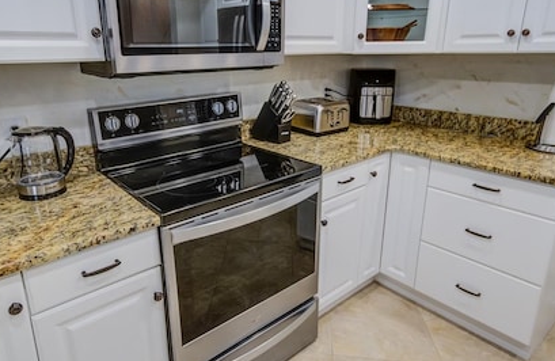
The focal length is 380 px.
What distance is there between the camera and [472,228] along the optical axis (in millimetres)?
1791

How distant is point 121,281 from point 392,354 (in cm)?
132

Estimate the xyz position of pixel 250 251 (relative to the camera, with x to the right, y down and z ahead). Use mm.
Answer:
(-104, 256, 1392)

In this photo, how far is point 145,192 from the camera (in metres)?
1.27

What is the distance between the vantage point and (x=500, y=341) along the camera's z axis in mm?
1899

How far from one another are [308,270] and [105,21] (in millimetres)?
1247

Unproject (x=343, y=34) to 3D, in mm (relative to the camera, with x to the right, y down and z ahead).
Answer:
(343, -771, 1986)

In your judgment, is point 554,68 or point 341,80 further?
point 341,80

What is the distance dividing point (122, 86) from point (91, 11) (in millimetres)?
441

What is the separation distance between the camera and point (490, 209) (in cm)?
171

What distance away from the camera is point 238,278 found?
1.39 metres

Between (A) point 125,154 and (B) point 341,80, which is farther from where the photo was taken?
(B) point 341,80

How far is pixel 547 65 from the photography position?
192cm

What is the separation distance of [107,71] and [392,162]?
1403 millimetres

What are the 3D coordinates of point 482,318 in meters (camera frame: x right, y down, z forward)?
(0.94, 0.63, 1.87)

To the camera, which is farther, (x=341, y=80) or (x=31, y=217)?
(x=341, y=80)

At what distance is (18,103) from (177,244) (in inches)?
31.5

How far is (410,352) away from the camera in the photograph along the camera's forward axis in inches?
73.1

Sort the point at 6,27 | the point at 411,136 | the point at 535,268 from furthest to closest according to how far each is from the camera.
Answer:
the point at 411,136 > the point at 535,268 > the point at 6,27

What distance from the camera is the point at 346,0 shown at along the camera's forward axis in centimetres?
193

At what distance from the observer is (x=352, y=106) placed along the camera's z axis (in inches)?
97.2

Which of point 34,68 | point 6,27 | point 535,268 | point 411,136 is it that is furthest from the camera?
point 411,136

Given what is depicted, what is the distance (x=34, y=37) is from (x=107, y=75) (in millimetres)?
235
